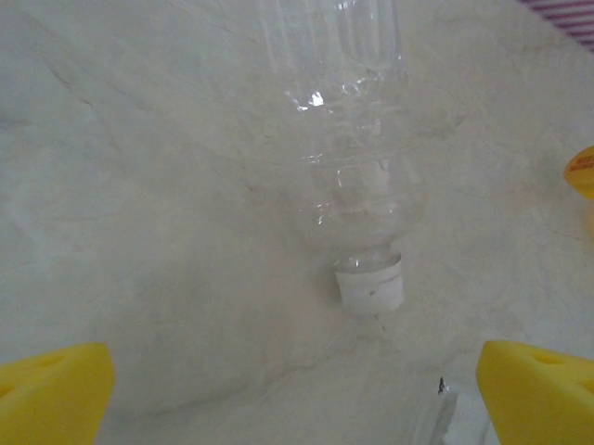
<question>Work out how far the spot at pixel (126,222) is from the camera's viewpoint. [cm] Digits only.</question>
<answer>16</answer>
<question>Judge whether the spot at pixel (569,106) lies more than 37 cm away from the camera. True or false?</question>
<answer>false</answer>
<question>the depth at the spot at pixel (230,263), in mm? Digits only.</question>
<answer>175</answer>
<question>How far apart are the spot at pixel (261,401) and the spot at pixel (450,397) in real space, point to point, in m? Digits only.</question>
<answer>0.11</answer>
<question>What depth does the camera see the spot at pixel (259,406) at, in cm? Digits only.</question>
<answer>17</answer>
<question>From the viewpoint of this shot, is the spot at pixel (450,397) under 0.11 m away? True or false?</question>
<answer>false</answer>
